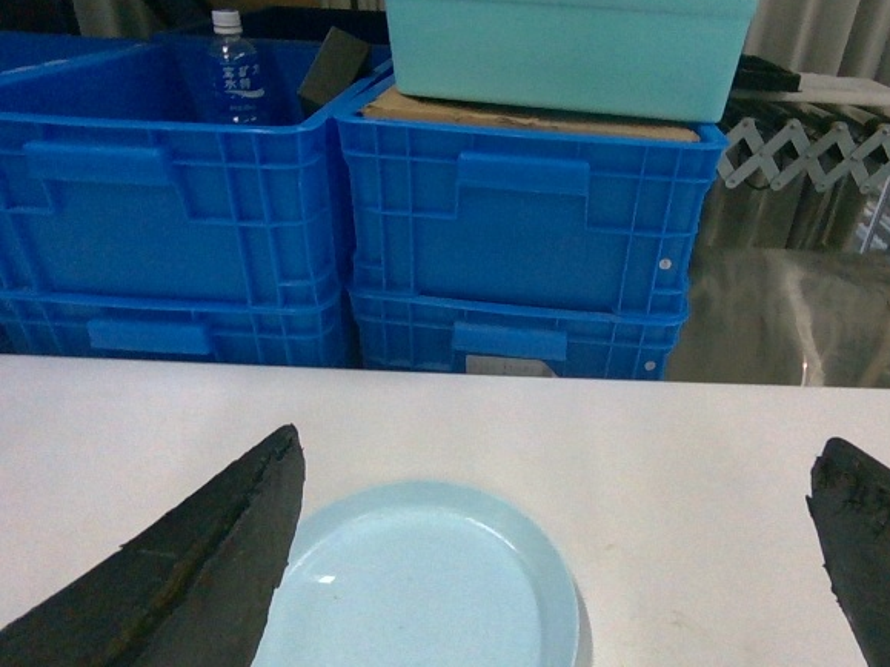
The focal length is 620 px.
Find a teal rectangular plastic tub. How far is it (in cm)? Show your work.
Location: (630, 48)
Edge pixels: (391, 29), (737, 57)
Apparent size = √((737 − 391)² + (57 − 29)²) = 347 px
Real size ≈ 29.4 cm
Depth = focal length × real size / apparent size = 620 × 29.4 / 347 = 52.5 cm
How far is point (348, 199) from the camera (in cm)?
53.8
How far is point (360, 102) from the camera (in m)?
0.540
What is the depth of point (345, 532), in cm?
38.9
